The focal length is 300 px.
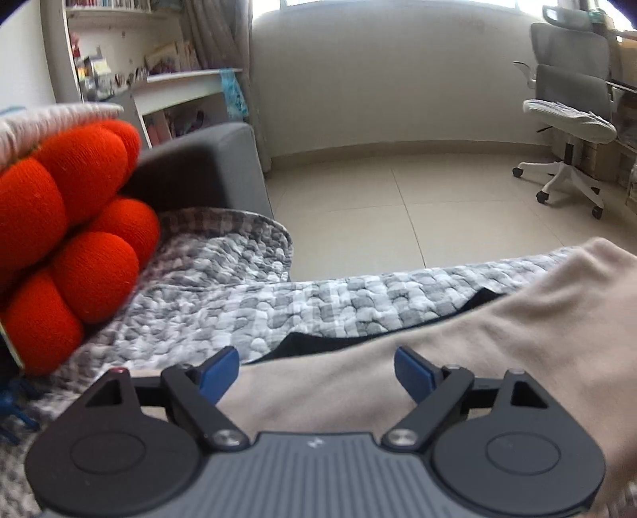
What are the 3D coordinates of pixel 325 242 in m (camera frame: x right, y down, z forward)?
(0.040, -0.145, 1.130)

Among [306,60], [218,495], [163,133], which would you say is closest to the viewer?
[218,495]

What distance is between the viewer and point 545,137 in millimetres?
1462

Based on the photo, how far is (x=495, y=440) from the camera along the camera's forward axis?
53 mm

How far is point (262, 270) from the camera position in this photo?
429 millimetres

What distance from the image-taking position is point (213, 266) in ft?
1.225

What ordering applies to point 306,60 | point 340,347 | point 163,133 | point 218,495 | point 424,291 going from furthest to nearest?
point 306,60, point 163,133, point 424,291, point 340,347, point 218,495

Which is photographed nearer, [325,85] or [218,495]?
[218,495]

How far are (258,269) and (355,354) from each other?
0.932 ft

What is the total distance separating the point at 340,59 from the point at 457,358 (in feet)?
6.111

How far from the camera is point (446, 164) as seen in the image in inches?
60.99

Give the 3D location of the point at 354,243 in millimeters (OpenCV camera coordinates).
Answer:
(148, -136, 1083)

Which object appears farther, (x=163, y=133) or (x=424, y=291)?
(x=163, y=133)

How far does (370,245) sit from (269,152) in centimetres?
116.7

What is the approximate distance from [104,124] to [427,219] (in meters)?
1.106

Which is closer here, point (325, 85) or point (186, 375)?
point (186, 375)

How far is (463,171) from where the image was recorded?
4.705 feet

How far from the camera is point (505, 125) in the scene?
1499 mm

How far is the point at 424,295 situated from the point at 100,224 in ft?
1.298

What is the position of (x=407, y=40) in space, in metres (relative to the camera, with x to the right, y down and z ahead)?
(0.557, -1.433, 1.287)

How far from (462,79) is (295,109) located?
1096 mm

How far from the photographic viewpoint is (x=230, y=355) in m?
0.127

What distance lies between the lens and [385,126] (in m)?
1.666
